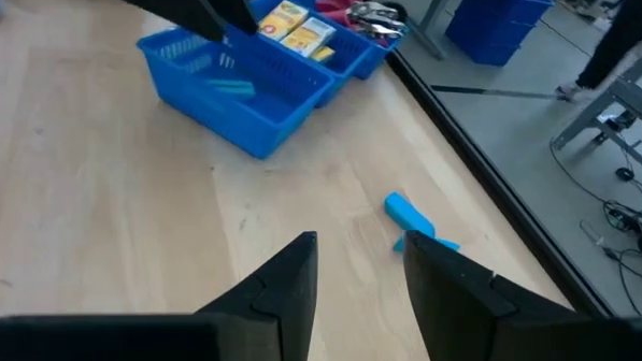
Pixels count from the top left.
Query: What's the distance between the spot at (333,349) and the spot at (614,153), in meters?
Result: 3.313 m
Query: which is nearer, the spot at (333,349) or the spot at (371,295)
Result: the spot at (333,349)
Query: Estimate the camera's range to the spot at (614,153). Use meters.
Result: 2.622 m
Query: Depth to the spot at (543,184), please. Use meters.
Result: 2.055 m
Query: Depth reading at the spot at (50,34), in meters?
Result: 0.360 m
